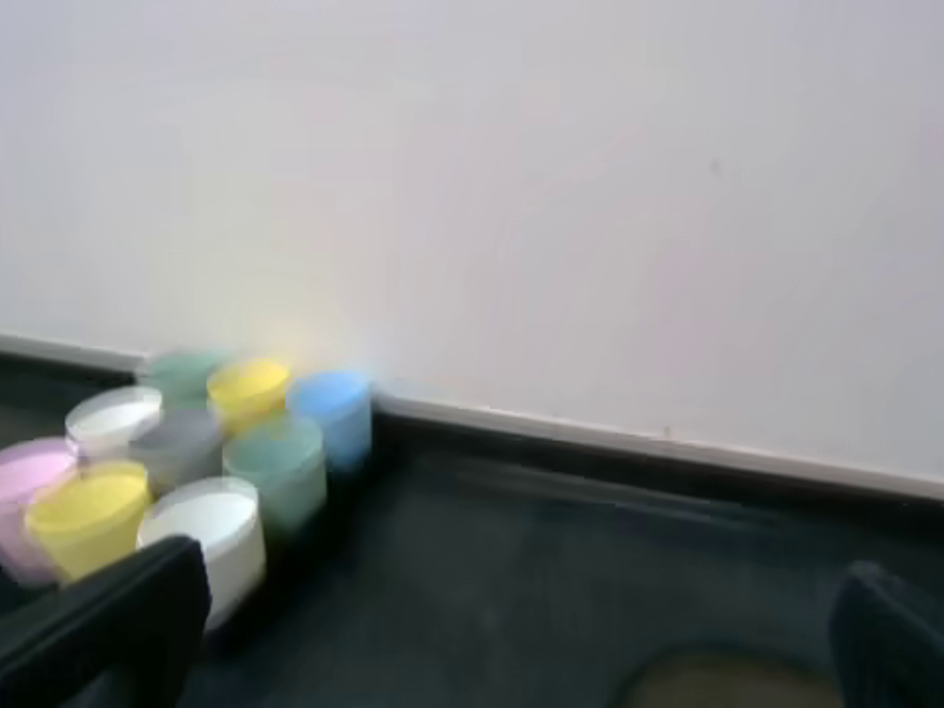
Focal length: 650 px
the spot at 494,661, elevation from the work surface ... 0 millimeters
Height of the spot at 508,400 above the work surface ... 69 millimeters
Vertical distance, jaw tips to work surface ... 296 millimeters
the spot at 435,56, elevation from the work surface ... 357 millimeters
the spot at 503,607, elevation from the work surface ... 0 millimeters
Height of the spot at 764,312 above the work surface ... 173 millimeters
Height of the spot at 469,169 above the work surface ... 275 millimeters
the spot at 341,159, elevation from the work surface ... 282 millimeters
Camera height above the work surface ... 371 millimeters
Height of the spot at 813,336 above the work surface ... 156 millimeters
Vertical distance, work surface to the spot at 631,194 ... 257 millimeters
